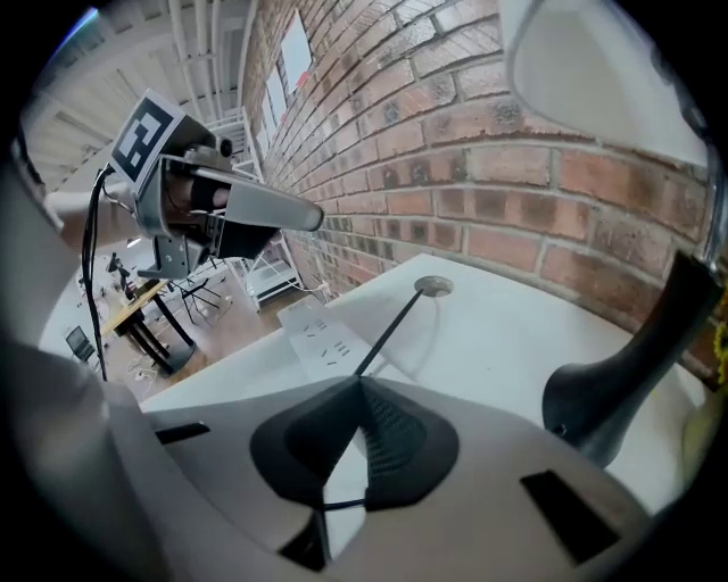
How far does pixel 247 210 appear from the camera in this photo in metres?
0.099

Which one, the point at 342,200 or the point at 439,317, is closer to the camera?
the point at 439,317

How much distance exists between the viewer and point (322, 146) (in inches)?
17.57

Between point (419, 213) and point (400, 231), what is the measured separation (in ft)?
0.222

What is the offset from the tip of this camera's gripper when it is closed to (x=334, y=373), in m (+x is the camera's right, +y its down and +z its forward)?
(-0.016, 0.017, 0.025)

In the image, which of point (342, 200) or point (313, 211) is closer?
point (313, 211)

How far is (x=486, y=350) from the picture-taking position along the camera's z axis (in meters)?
0.138

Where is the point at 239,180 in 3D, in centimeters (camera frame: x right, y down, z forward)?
(-8.0, -7.0, 8.8)

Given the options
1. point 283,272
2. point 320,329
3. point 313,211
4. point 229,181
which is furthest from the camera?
point 283,272

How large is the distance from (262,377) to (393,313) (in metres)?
0.168

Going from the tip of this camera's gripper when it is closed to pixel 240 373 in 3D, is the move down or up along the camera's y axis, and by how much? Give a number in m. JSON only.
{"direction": "down", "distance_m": 0.047}

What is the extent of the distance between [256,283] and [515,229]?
7.192ft

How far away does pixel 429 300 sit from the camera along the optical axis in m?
0.219

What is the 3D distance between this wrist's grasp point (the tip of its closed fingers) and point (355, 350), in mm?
31

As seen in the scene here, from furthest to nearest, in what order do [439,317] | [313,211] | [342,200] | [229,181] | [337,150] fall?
[342,200] > [337,150] > [439,317] > [313,211] > [229,181]

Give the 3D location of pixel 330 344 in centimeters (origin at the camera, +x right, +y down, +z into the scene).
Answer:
(-2.9, 5.1, 14.7)

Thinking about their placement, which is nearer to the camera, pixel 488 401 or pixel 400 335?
pixel 488 401

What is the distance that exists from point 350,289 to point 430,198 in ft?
1.779

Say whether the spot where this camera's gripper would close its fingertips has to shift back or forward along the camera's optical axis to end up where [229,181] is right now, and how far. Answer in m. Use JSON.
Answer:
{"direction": "back", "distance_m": 0.023}

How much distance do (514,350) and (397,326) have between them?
0.123 metres

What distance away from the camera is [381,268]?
1.633ft

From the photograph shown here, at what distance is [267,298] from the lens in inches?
67.31

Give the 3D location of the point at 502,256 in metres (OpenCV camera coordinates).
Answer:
(0.209, -0.047, 0.217)

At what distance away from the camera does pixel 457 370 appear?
13.1 cm

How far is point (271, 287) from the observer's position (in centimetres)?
169.8

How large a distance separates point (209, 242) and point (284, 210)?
0.079 meters

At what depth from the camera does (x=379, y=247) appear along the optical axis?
0.461 metres
